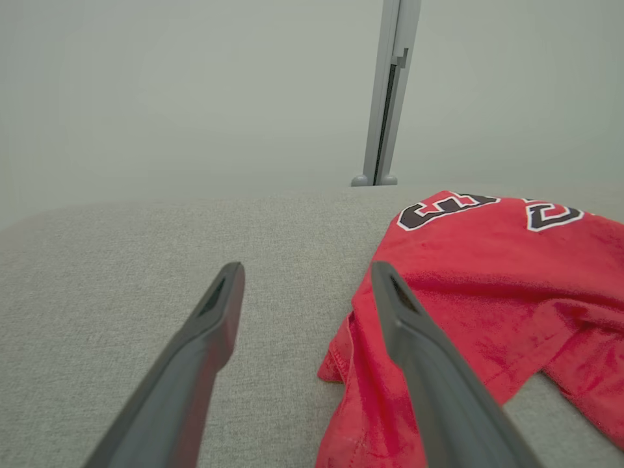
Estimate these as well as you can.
Which has more distance from the camera: pixel (444,358) or pixel (431,275)?
pixel (431,275)
Which is further off, pixel (411,329) or pixel (340,47)?
pixel (340,47)
Distance, pixel (592,350) to pixel (444,358)?
19.3 centimetres
Estimate the distance between the camera and pixel (173,391).
6.1 centimetres
Which one is closer to the lens, pixel (592,350) or pixel (137,39), in this image?
pixel (592,350)
What is the true 3D distance from pixel (431,275) to pixel (411,329)?
13.8 centimetres
Not the pixel distance, the real one: how far is pixel (340,47) from pixel (173,391)?
68.8 centimetres
